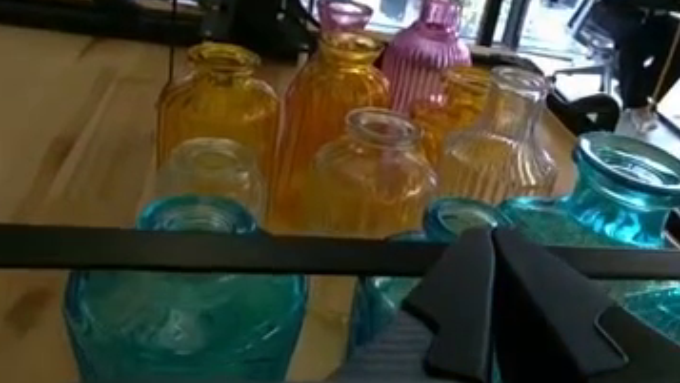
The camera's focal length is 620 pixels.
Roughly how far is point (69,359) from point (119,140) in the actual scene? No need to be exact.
I get 24 centimetres.

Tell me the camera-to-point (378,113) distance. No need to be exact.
29 centimetres or so.

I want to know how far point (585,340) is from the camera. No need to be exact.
Approximately 6 centimetres.

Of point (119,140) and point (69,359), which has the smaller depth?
Point (69,359) is the nearer one.

